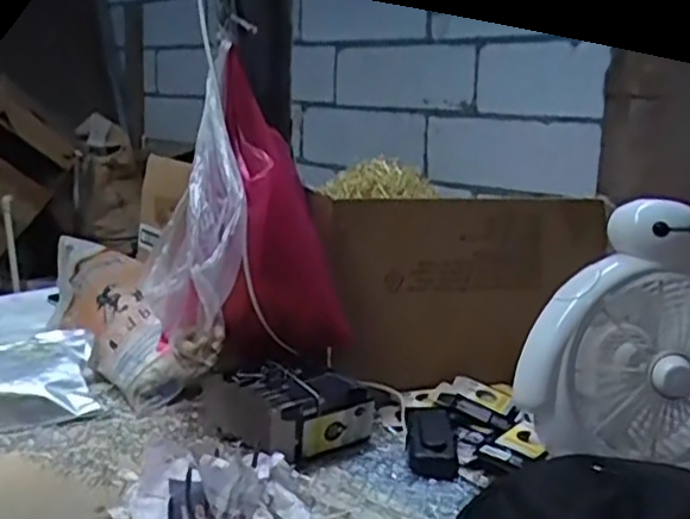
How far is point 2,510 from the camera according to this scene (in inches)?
26.31

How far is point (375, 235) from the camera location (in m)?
0.836

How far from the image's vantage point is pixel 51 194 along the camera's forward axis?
8.889 ft

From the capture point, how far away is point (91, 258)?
1062 millimetres

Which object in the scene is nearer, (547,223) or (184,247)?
(184,247)

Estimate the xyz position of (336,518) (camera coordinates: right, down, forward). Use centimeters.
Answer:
(-0.8, 22.9, 65.5)

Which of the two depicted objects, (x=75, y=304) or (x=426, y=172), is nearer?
(x=75, y=304)

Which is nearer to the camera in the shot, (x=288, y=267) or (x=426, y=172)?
(x=288, y=267)

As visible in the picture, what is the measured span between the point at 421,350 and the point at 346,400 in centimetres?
21.2

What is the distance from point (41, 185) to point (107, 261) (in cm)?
180.9

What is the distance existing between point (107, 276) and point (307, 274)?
347mm

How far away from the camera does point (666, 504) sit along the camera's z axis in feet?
1.757

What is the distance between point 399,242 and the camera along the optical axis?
84.3 cm

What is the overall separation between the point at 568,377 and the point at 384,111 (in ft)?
5.816

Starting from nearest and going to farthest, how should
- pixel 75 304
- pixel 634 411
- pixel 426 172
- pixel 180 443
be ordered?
pixel 634 411 → pixel 180 443 → pixel 75 304 → pixel 426 172

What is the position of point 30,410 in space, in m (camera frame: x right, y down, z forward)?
(-0.346, 0.165, 0.813)

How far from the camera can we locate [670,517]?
1.721ft

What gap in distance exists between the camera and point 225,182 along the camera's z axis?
2.433 feet

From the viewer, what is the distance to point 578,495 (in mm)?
562

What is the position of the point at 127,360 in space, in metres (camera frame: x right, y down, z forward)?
(-0.265, 0.123, 0.904)

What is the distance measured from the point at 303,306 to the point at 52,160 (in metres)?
2.153

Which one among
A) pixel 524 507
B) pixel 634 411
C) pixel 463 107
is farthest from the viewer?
pixel 463 107

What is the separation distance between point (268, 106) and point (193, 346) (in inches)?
11.66
